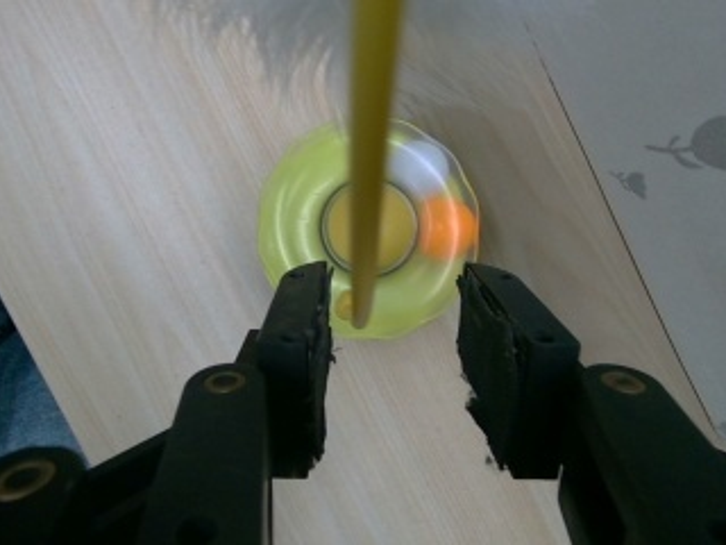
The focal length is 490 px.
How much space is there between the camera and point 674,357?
24.6 centimetres

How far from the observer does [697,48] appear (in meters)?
0.15

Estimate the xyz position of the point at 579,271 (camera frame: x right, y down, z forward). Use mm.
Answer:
(106, -1, 242)

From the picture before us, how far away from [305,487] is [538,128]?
208mm

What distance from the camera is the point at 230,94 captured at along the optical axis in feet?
0.77

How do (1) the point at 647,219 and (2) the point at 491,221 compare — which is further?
(2) the point at 491,221

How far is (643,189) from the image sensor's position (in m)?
0.20

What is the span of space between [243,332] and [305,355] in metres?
0.17

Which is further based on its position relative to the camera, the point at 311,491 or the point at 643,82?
the point at 311,491

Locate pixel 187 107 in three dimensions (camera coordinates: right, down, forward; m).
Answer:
(-0.084, -0.078, 0.233)

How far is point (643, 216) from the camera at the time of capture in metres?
0.21

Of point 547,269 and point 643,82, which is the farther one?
point 547,269

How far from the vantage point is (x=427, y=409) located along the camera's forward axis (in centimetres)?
24.2

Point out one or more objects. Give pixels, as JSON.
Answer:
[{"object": "orange ball", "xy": [448, 228]}, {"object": "thin yellow stick", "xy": [368, 137]}]

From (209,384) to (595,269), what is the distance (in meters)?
0.22

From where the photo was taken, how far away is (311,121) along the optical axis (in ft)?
0.77

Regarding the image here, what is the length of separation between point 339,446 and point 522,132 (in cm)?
17.6

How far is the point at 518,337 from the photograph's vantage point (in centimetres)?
7.9
